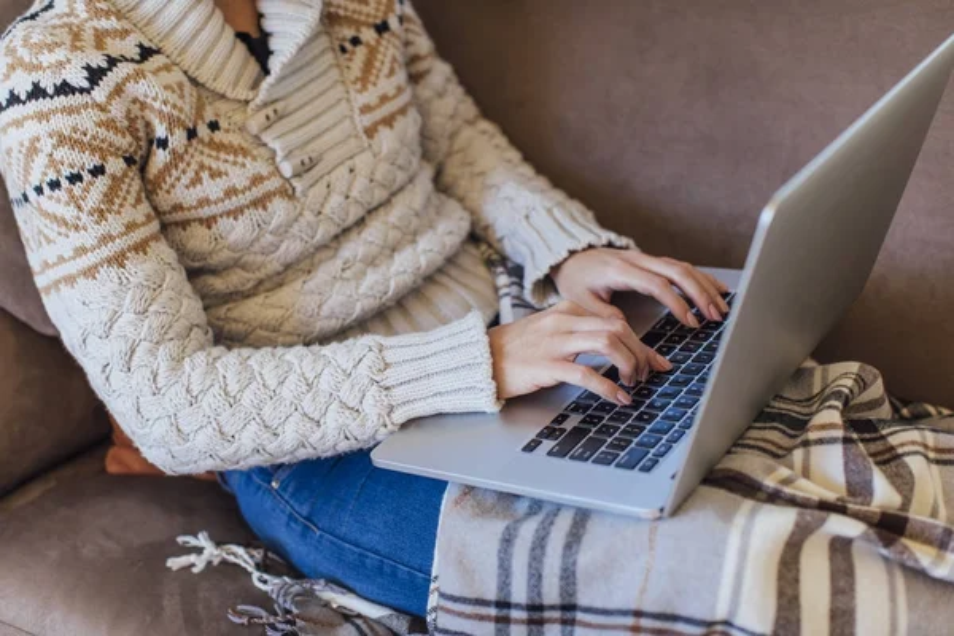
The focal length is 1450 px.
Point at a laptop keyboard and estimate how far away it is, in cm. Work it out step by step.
Location: (647, 407)
Edge pixels: (570, 460), (733, 299)
Apparent size = sqrt((733 - 570)^2 + (460 - 299)^2) = 229 px
Actual size: about 18.6 cm
Depth = focal length * actual size / apparent size = 1450 * 18.6 / 229 = 117.8 cm
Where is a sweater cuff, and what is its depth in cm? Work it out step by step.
Location: (558, 245)
Edge pixels: (523, 274), (593, 218)
Apparent size = sqrt((593 - 523)^2 + (274 - 218)^2) = 90 px
Actual size: about 8.9 cm
Depth = focal length * actual size / apparent size = 1450 * 8.9 / 90 = 143.4 cm
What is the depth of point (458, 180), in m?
1.57
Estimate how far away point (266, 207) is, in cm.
131.5
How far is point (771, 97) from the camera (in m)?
1.46
